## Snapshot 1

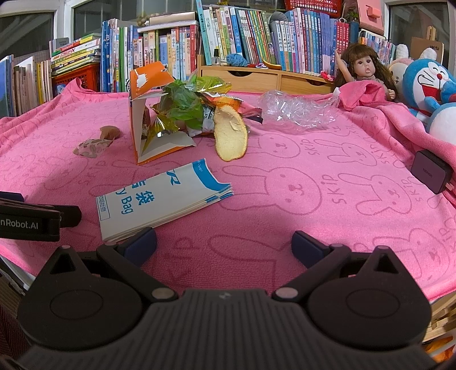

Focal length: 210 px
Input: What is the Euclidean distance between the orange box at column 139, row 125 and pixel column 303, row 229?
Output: About 20.4 cm.
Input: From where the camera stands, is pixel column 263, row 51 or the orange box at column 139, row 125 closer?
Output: The orange box at column 139, row 125.
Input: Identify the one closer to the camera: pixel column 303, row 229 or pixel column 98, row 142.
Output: Pixel column 303, row 229.
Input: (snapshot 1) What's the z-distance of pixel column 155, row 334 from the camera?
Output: About 3.9 cm.
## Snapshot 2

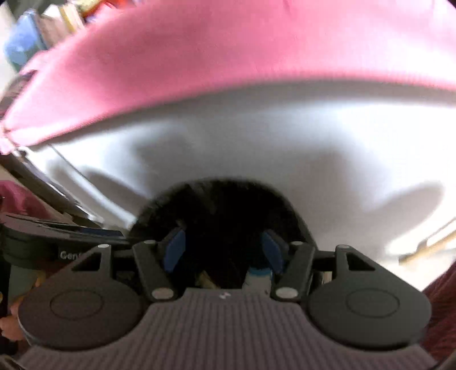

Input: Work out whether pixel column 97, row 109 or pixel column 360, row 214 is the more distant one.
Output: Pixel column 360, row 214.
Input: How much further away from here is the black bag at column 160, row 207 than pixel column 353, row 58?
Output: About 26.1 cm.
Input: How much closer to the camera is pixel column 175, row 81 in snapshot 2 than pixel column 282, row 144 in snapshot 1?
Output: 16.5 cm.
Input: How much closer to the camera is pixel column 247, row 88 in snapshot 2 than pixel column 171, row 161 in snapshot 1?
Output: 6.4 cm.
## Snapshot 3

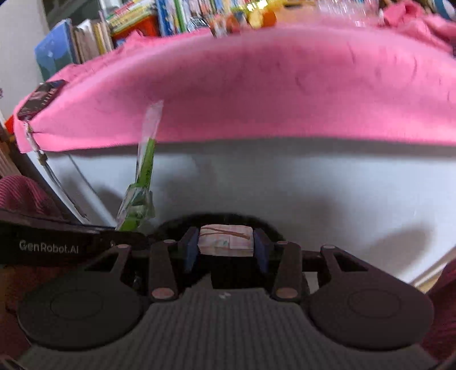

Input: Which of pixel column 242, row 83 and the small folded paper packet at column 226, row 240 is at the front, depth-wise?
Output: The small folded paper packet at column 226, row 240.
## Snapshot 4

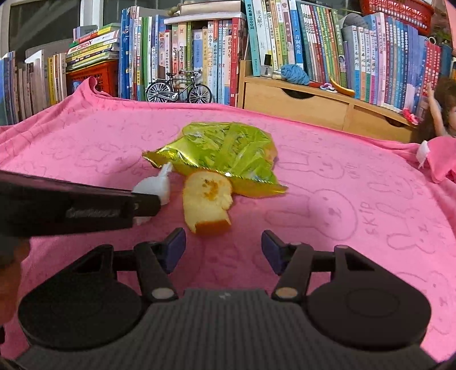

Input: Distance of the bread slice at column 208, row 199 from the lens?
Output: About 17.7 cm.
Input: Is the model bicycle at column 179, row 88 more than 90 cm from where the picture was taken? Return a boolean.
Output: False
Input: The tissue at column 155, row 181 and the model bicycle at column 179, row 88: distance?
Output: About 40.3 cm.
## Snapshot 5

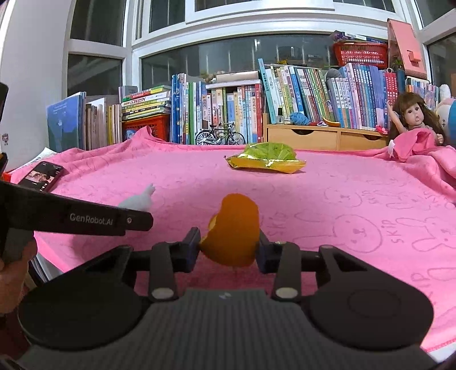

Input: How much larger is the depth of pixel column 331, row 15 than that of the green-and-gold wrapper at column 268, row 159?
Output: About 19.4 cm.
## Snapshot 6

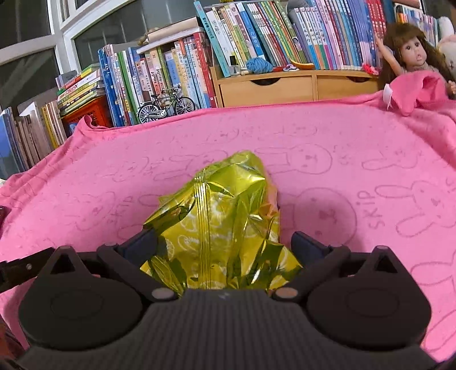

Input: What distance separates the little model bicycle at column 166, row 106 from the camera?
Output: About 58.3 cm.
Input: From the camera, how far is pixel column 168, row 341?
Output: About 3.7 cm.
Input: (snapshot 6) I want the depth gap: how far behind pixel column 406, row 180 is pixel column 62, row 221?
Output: About 6.9 cm.
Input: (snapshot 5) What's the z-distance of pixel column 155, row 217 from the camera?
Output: About 25.9 cm.
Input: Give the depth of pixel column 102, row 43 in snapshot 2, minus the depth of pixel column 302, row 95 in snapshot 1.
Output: -47.1 cm.
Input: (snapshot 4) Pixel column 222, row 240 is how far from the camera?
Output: About 17.9 cm.
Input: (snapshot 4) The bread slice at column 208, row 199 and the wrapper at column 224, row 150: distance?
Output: About 6.9 cm.
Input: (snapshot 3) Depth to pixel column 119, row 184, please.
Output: About 41.3 cm.
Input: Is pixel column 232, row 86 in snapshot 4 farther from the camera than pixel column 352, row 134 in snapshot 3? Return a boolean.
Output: True
